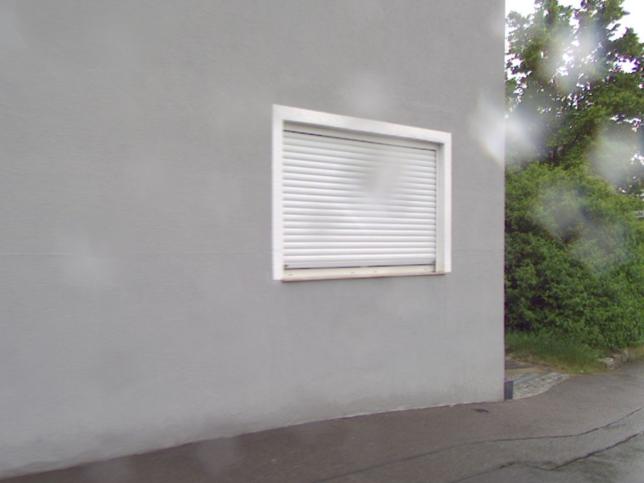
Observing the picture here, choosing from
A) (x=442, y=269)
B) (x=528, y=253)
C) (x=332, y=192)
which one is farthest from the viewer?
(x=528, y=253)

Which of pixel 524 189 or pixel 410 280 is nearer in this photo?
pixel 410 280

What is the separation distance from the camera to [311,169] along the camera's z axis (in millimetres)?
5372

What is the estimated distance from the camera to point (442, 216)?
6.51 m

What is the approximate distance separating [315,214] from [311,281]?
23.1 inches

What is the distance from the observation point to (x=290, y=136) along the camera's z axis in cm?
525

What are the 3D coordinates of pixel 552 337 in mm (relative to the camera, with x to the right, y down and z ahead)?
(3633, 1475, 10241)

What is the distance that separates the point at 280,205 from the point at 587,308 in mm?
7367

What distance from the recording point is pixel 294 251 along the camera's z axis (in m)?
5.27

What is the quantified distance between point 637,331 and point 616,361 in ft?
4.09

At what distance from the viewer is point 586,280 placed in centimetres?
1068

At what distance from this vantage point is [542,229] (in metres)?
11.5

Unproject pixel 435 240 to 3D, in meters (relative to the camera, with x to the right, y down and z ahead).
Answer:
(1.13, 0.00, 6.45)

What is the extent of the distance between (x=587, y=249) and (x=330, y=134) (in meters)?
7.26

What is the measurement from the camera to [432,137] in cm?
628

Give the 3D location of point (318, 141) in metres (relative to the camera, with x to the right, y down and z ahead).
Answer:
(-0.04, -0.83, 5.42)

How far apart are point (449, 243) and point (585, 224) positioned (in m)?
5.90

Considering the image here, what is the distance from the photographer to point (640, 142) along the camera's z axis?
1847 cm

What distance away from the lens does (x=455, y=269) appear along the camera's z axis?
21.4 ft

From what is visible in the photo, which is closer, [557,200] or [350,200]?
[350,200]

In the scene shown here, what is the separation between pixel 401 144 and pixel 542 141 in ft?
48.9

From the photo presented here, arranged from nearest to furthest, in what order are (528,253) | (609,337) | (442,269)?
(442,269) < (609,337) < (528,253)
